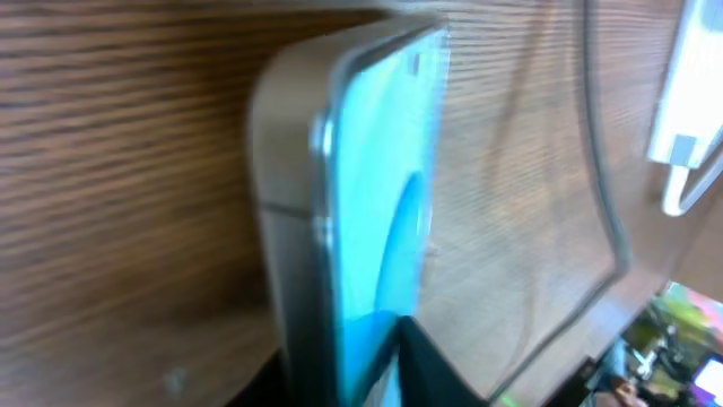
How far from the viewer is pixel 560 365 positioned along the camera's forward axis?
39.4cm

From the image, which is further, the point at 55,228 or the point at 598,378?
the point at 598,378

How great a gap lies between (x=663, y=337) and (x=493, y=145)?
2.474 m

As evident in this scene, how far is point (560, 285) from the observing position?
0.258 meters

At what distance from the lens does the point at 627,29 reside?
0.159 m

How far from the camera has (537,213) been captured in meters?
0.179

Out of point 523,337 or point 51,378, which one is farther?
point 523,337

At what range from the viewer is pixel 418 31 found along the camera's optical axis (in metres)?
0.078

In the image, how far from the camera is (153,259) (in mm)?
72

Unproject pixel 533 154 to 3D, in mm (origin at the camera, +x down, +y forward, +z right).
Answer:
(-21, 153, 72)

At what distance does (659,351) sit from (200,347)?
2.506m

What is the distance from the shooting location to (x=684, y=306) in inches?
75.77

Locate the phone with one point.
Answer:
(373,204)

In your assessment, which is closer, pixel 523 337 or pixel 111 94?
pixel 111 94

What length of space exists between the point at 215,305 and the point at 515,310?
0.190m

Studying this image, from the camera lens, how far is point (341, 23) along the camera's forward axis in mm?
76

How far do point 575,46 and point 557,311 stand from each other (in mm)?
217

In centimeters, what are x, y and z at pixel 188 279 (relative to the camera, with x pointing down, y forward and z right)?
(1.6, 7.8, -3.8)
